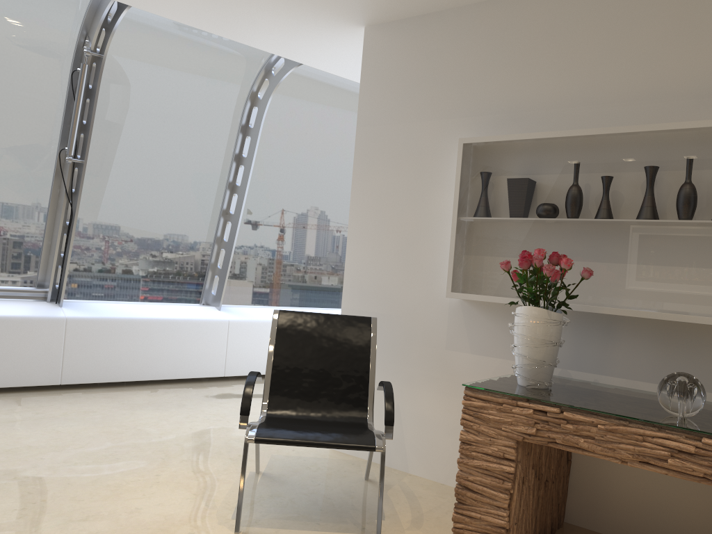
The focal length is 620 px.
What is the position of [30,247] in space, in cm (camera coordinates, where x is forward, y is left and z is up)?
(540, 285, 17)

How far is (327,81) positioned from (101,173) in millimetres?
2382

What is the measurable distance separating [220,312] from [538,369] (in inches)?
164

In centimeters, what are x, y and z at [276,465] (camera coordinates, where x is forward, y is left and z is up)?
(377, 49, -121)

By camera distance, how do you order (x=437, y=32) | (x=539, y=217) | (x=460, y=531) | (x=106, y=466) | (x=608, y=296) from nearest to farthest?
(x=460, y=531) → (x=608, y=296) → (x=539, y=217) → (x=106, y=466) → (x=437, y=32)

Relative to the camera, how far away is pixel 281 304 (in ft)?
23.7

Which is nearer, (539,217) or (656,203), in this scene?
(656,203)

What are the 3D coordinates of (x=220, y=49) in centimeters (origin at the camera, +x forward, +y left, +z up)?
(559, 122, 197)

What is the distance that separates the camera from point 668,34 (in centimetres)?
307

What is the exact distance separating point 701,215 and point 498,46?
1.54m

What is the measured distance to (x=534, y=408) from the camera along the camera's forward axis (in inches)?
102

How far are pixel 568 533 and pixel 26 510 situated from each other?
2.60m

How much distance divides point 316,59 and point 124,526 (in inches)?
145

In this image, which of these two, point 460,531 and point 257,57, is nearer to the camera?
point 460,531

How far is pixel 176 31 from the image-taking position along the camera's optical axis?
5278mm

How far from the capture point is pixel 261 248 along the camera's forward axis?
6.80 m

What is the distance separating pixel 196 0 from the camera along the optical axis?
13.2 feet

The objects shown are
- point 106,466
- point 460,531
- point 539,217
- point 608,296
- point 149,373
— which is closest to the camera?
point 460,531

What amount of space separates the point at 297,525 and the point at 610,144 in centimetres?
239

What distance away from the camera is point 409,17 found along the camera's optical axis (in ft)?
13.2

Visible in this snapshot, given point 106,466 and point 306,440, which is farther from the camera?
point 106,466

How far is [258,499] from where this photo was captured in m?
3.20

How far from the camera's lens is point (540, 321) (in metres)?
2.80
